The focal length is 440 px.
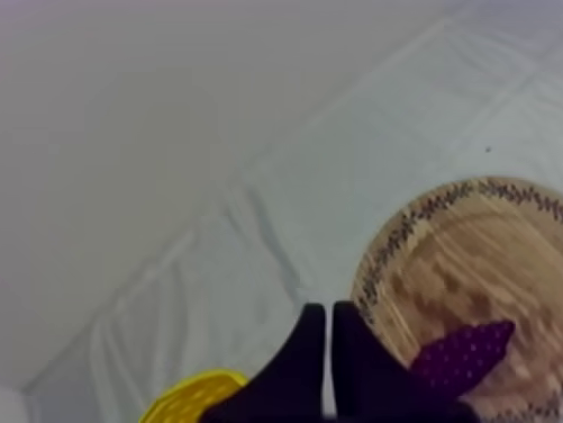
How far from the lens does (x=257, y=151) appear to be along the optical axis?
68.9cm

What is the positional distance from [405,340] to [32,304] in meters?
0.556

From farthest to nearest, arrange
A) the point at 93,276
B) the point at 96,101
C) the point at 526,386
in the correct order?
the point at 93,276 → the point at 96,101 → the point at 526,386

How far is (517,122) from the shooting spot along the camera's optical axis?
544 millimetres

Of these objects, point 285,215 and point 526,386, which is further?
point 285,215

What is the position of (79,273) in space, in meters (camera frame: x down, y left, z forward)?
(0.096, 0.318, 0.623)

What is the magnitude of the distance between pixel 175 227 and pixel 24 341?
0.338 meters

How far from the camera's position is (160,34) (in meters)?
0.503

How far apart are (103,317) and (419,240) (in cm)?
53.2

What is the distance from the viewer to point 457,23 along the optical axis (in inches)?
27.04

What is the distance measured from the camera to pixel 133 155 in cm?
57.5

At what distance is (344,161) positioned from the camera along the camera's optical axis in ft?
2.133

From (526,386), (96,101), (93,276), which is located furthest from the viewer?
(93,276)

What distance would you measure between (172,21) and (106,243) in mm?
337

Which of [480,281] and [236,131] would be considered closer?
[480,281]

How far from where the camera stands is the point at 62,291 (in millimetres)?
621

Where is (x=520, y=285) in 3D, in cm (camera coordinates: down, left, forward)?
(8.5, -27.2, 43.8)

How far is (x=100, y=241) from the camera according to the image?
617 millimetres

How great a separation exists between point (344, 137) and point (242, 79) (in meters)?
0.186

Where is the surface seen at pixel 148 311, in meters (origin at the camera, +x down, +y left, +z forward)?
(0.162, 0.220, 0.681)

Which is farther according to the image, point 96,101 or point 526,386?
point 96,101

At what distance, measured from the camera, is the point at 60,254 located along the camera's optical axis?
0.589 m

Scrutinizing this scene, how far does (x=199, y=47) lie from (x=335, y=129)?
0.855 feet
